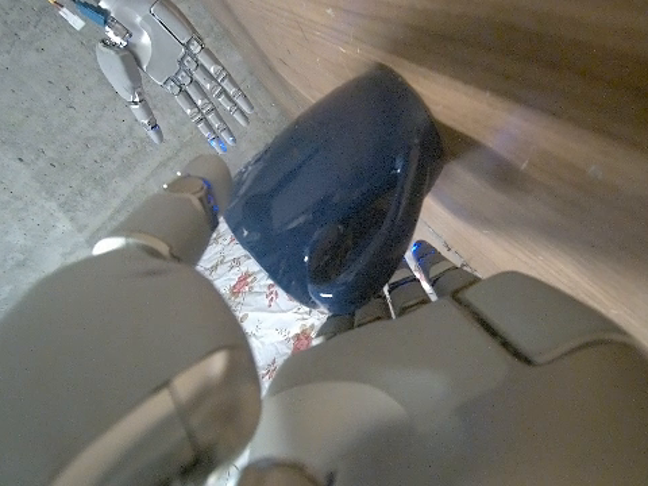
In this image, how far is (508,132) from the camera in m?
0.102

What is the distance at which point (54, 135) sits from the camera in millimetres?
859

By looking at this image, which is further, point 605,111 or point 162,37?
point 162,37

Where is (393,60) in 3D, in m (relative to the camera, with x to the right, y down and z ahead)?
(0.033, -0.079, 0.140)

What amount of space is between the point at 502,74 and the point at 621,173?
4.2cm

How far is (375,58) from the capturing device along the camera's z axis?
0.512 ft

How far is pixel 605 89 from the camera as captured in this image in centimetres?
6.3

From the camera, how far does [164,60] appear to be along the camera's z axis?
44.3 centimetres

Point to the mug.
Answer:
[338,203]

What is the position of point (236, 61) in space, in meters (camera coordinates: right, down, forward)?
(-0.245, -0.484, 0.925)

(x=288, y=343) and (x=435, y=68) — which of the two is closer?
(x=435, y=68)

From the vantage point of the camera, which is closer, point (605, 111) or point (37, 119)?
point (605, 111)

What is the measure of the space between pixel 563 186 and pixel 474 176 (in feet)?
0.178

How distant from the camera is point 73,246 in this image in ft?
3.387

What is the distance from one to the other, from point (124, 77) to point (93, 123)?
1.855 ft

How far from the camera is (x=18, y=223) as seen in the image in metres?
0.941

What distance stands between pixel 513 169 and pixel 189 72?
0.477 m

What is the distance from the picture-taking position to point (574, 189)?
9.1cm
